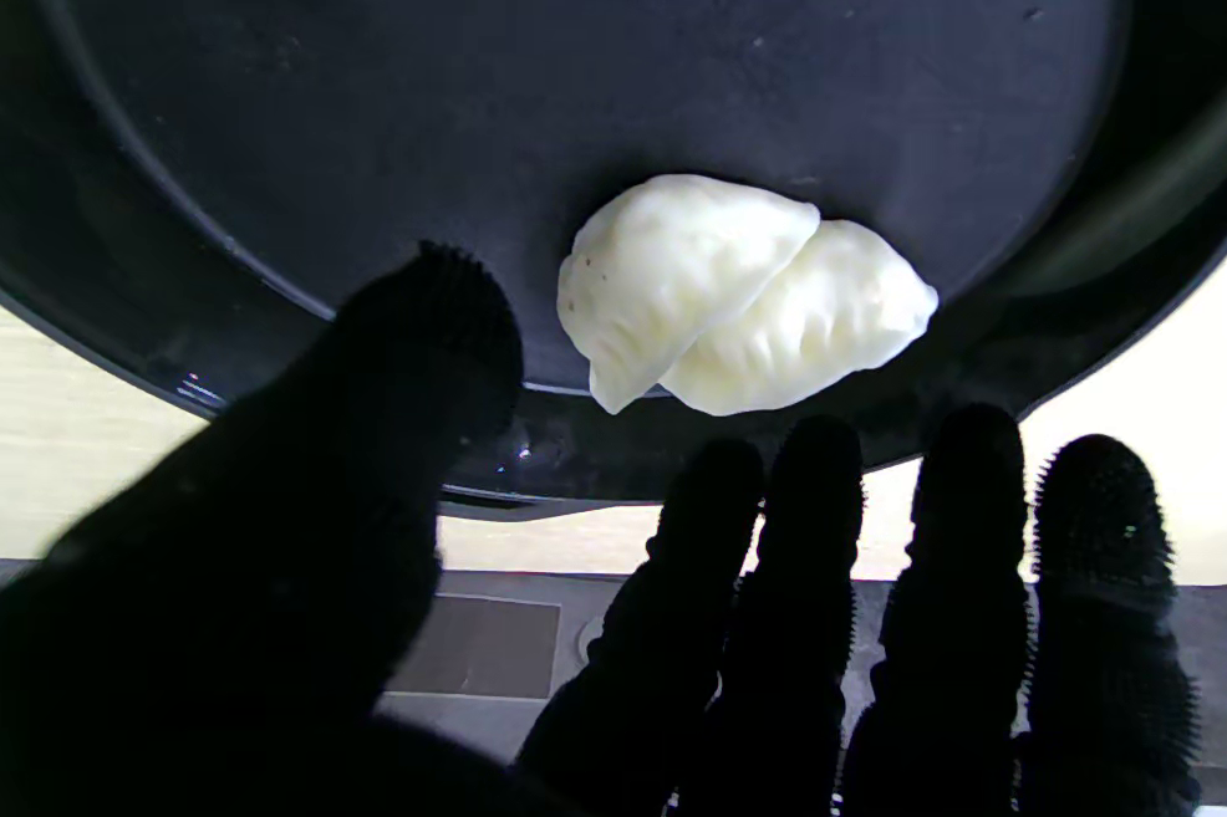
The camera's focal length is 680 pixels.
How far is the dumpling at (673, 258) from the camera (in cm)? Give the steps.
Real span: about 5.3 cm
Edge pixels: (572, 341), (760, 189)
Apparent span = sqrt((760 - 572)^2 + (341 - 189)^2) = 242 px
Distance from the camera = focal length * real span / apparent span = 680 * 5.3 / 242 = 14.9 cm
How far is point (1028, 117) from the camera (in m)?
0.128
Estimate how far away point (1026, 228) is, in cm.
15.3
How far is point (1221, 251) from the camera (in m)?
0.115
